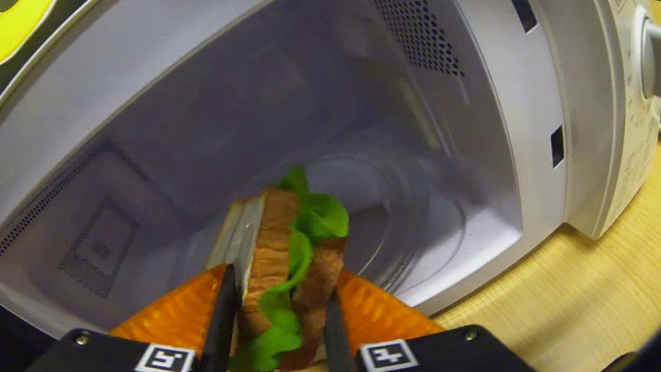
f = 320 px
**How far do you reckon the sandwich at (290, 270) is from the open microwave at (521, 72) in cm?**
12.3 cm.

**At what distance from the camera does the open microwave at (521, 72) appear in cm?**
9.3 cm.

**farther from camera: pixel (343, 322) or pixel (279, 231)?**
Pixel (279, 231).

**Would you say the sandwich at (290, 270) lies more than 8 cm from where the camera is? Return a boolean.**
True

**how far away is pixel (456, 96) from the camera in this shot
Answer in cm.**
12.6 cm.

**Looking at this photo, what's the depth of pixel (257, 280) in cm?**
11.3 cm.

